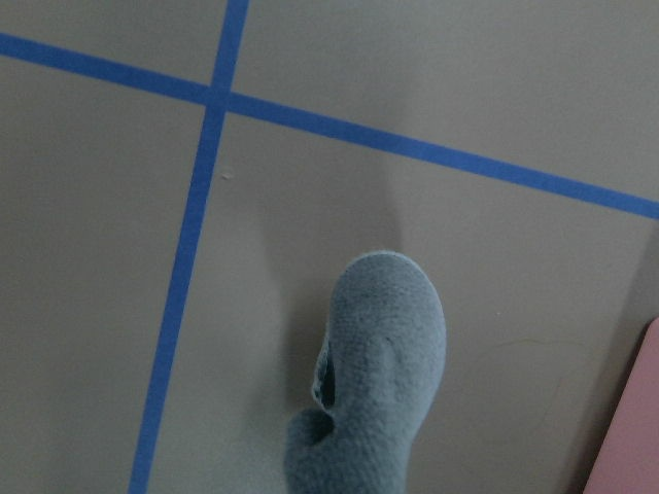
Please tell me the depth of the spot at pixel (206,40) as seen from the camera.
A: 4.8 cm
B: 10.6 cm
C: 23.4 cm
C
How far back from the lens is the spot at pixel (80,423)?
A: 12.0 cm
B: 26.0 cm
B
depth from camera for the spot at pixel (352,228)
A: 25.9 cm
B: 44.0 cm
A
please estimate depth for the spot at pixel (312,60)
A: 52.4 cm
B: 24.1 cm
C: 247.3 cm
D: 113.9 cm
B
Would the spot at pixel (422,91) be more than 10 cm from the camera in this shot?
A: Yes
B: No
A
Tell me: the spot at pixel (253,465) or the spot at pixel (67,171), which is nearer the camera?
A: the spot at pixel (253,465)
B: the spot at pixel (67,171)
B
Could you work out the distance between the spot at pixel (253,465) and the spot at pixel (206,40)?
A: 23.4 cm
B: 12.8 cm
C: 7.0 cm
A
